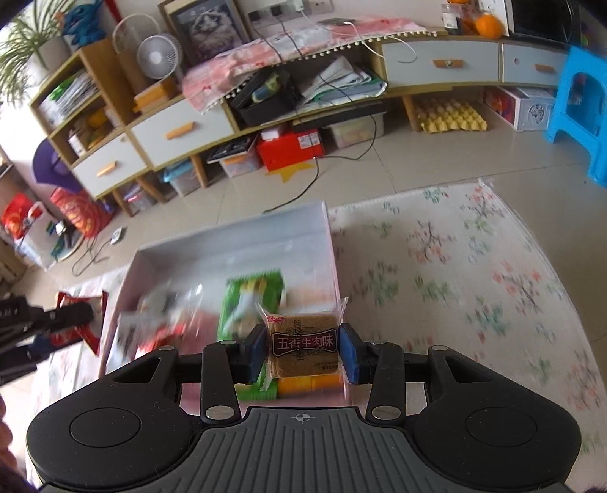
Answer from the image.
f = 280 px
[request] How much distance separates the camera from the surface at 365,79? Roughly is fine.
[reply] 75 centimeters
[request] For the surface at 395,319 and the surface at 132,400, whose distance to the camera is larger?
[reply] the surface at 395,319
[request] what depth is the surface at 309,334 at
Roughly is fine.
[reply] 12 centimeters
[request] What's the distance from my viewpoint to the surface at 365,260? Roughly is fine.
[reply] 27 centimeters
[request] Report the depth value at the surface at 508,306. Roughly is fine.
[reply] 20 centimeters
